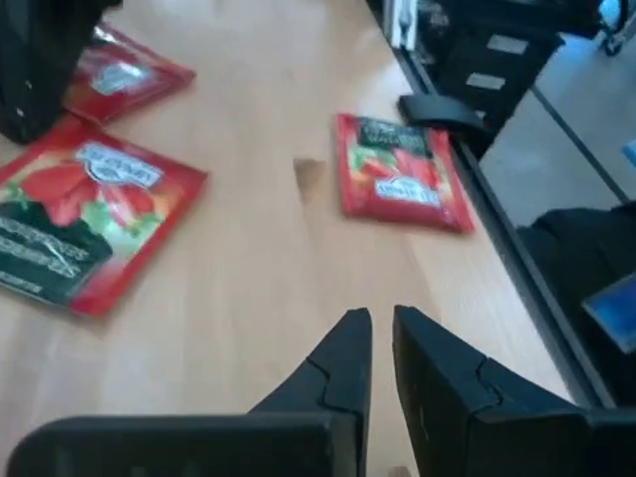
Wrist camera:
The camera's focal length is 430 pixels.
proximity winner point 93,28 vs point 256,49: point 93,28
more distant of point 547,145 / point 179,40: point 547,145
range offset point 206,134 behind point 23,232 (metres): 0.056
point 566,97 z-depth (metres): 2.433
